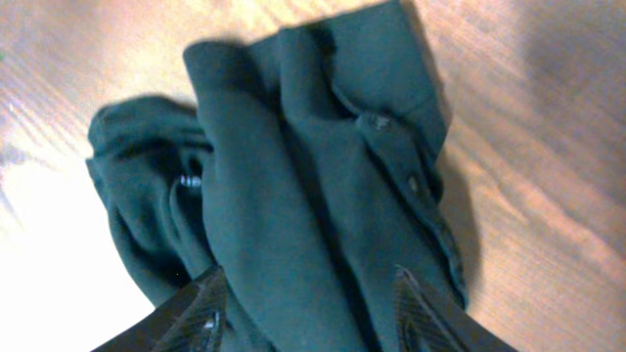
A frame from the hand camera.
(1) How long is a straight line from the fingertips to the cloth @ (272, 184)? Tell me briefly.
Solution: Looks like 3.1 inches.
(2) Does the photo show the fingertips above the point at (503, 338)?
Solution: Yes.
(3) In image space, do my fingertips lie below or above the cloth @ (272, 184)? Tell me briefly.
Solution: In the picture, the fingertips are below the cloth @ (272, 184).
